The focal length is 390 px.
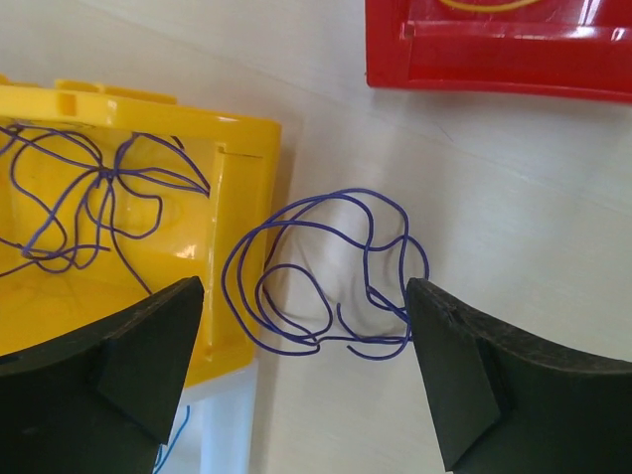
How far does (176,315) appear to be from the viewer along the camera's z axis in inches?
4.74

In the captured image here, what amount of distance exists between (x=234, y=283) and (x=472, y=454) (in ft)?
0.376

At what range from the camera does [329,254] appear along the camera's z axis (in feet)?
0.665

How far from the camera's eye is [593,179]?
168 mm

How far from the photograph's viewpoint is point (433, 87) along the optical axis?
0.145 meters

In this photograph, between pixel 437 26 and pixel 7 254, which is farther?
pixel 7 254

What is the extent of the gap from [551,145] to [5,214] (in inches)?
11.28

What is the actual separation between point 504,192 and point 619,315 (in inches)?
3.23

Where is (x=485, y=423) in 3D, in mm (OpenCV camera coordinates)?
(34, 38, 77)

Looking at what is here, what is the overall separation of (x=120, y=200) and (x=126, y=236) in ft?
0.066

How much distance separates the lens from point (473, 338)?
85 millimetres

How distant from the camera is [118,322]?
9.8cm

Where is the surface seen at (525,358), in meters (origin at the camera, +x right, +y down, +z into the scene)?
(0.038, 0.022, 0.070)

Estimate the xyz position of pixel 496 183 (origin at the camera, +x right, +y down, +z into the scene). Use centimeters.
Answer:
(8.2, -2.5, 17.7)

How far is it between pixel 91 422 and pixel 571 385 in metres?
0.084

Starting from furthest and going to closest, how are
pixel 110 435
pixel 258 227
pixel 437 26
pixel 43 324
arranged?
pixel 43 324
pixel 258 227
pixel 437 26
pixel 110 435

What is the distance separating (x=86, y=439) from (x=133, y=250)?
0.526ft

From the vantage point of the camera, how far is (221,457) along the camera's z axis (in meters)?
0.198

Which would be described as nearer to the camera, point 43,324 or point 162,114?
point 162,114

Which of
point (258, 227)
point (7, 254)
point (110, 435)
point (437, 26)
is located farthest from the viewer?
point (7, 254)

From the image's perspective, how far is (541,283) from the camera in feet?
0.606

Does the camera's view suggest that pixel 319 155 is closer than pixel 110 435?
No

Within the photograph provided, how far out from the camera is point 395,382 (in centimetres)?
21.6
